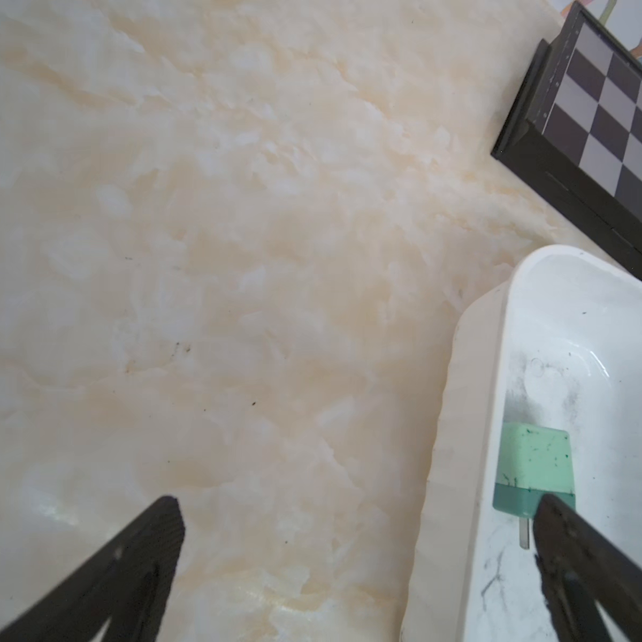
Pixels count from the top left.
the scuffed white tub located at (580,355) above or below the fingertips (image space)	above
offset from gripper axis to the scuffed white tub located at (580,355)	right 6.4 inches, then down 2.3 inches
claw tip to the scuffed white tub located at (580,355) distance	9.4 inches
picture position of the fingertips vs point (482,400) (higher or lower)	lower
